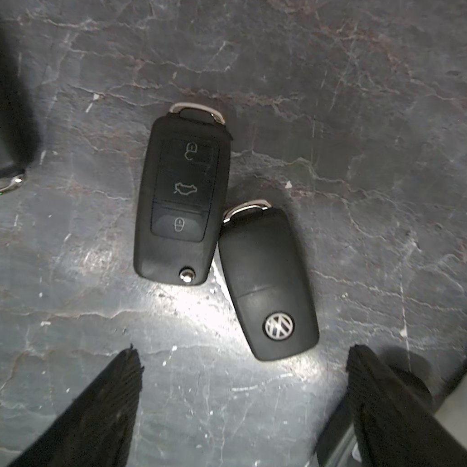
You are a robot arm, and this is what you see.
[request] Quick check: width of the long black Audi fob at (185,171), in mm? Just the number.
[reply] 33
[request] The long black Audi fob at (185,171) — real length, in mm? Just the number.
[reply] 69
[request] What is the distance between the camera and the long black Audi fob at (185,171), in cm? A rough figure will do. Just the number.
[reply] 12
